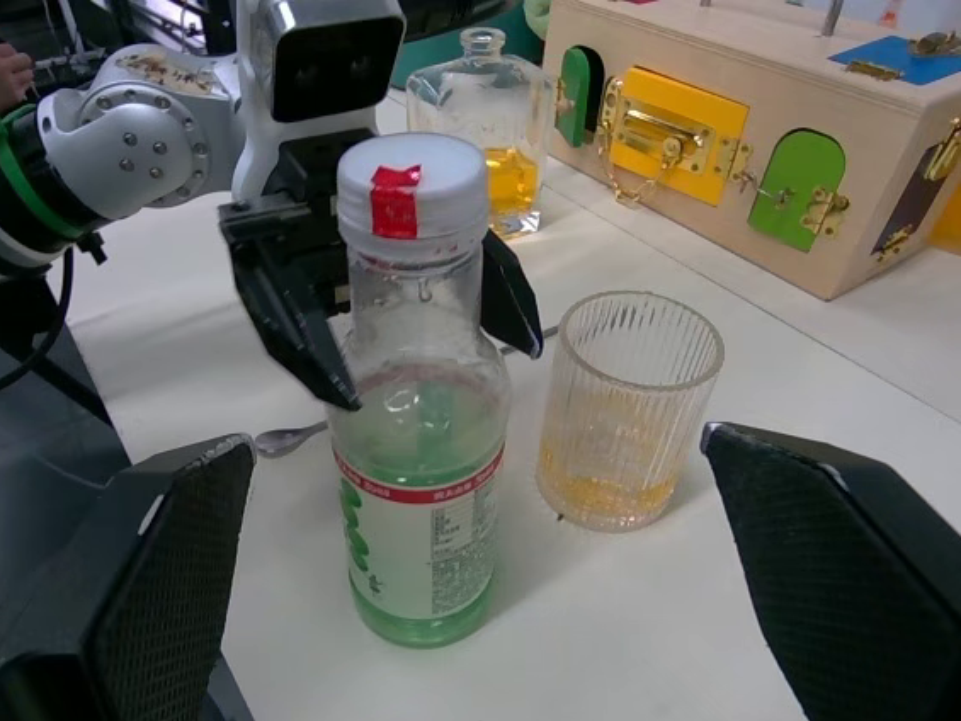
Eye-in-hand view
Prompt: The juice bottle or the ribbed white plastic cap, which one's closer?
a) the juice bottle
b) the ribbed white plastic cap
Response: b

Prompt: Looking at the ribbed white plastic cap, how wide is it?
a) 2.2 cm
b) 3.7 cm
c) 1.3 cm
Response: b

